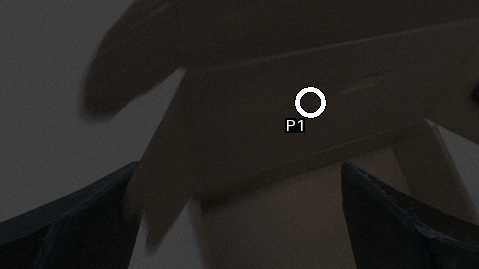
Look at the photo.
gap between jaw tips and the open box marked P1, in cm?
Roughly 5.3 centimeters.
